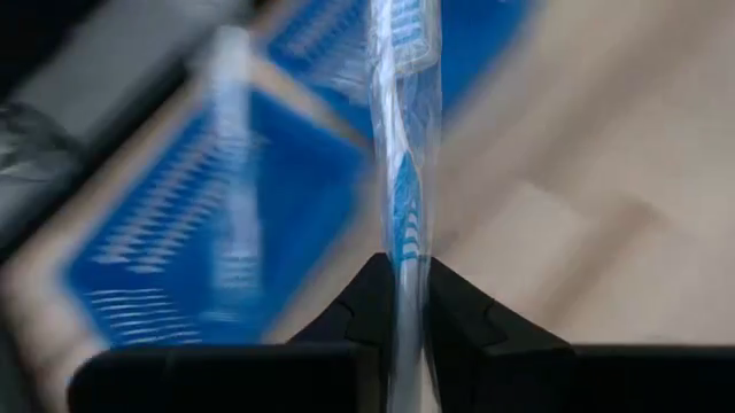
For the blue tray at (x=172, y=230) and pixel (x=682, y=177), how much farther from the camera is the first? About 4.1 cm
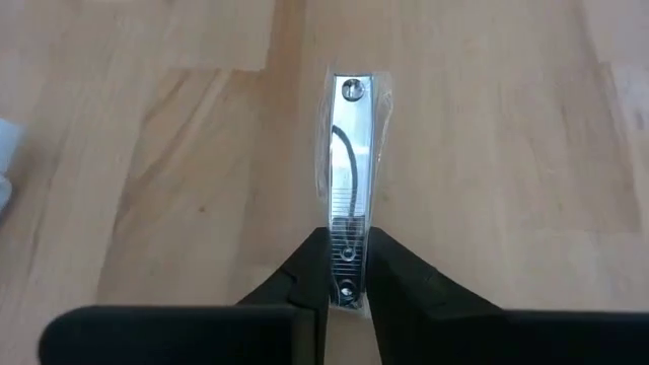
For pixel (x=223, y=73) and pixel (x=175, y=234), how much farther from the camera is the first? About 2.1 cm
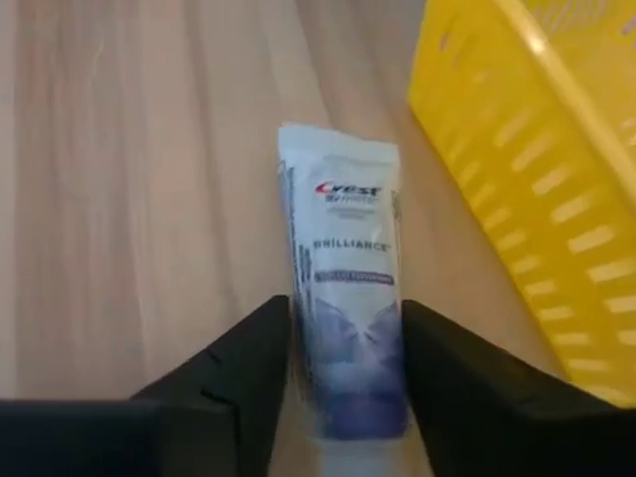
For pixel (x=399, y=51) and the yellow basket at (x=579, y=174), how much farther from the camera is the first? About 6.2 cm
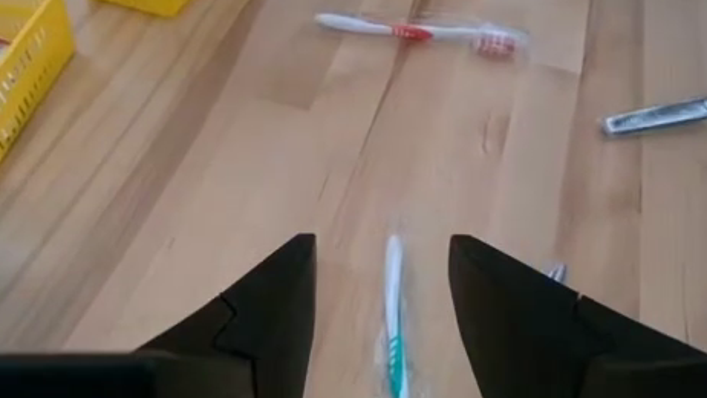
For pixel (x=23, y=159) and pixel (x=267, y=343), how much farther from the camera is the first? About 26.0 cm
